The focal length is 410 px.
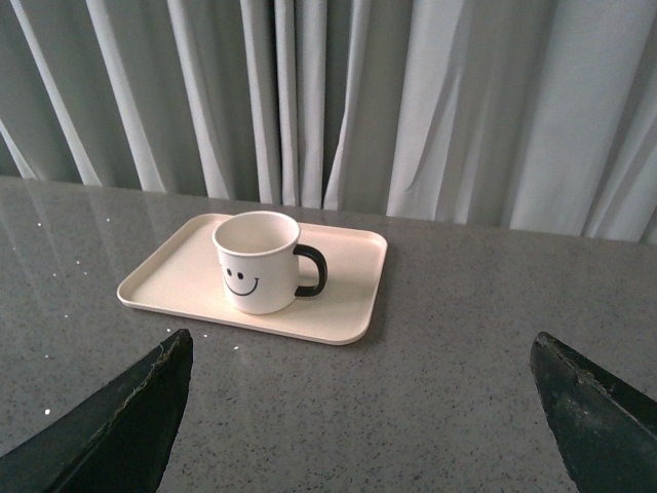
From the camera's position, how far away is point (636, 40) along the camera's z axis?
1.457ft

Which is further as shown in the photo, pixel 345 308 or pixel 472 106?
pixel 472 106

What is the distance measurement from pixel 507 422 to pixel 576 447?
303 mm

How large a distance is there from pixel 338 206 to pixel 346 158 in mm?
88

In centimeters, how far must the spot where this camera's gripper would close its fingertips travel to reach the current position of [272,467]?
26.7

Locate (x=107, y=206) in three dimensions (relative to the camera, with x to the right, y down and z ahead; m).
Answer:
(-0.386, -0.077, 0.707)

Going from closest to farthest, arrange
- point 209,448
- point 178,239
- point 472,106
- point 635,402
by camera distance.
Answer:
1. point 635,402
2. point 209,448
3. point 472,106
4. point 178,239

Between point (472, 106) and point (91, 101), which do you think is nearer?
point (472, 106)

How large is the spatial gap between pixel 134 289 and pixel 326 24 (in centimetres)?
42.4

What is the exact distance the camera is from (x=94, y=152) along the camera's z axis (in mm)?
753

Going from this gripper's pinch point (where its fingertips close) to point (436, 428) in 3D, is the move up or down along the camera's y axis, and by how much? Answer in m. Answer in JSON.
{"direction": "down", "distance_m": 0.128}

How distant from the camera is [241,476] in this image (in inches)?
12.26

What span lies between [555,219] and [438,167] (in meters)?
0.191

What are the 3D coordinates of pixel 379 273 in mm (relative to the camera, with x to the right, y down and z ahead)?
(64, 28, 517)

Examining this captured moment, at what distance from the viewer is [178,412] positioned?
0.294 ft

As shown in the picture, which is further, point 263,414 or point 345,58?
point 345,58

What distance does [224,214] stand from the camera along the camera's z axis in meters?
0.686

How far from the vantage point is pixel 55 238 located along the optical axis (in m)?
0.616

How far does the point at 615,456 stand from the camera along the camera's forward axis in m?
0.074

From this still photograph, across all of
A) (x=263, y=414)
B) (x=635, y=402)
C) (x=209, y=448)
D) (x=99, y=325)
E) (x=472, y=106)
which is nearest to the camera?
(x=635, y=402)

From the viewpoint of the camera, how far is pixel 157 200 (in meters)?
0.727

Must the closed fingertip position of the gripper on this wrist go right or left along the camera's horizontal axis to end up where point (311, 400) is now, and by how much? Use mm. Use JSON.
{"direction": "left", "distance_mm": 24}

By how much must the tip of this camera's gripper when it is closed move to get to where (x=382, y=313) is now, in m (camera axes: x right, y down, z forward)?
(0.053, 0.049, 0.368)

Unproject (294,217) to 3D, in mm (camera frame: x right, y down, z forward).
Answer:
(-57, -56, 670)

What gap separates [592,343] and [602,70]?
1.030 ft

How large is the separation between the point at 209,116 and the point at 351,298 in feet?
1.248

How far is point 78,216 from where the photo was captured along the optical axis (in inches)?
26.81
